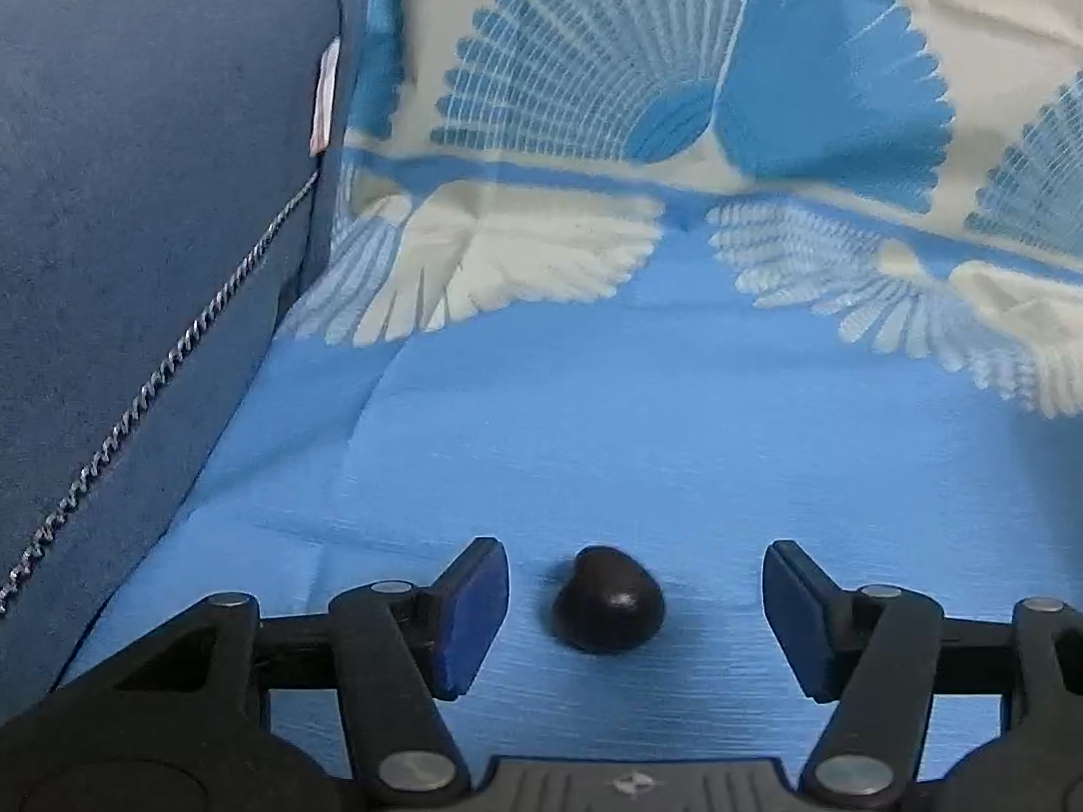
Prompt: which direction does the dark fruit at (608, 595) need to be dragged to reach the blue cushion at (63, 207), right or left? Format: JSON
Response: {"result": "left"}

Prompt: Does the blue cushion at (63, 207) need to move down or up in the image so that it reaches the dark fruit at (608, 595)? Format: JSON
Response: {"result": "down"}

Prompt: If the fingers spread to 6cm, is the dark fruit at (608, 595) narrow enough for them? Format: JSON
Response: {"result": true}

